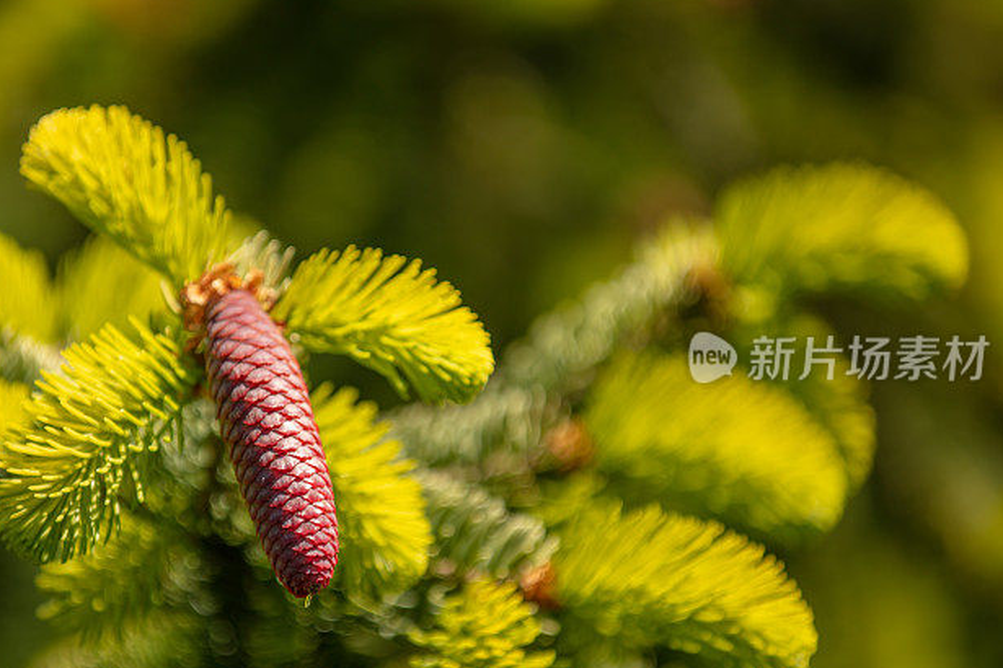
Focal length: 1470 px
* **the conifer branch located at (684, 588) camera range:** 10.3 inches
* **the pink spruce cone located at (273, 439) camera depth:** 9.1 inches
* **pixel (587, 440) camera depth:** 11.9 inches
